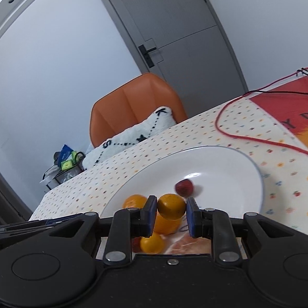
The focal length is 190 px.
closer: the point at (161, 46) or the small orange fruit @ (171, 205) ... the small orange fruit @ (171, 205)
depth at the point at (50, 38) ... 156 centimeters
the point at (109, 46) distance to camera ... 162 centimeters
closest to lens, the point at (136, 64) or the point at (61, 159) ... the point at (136, 64)
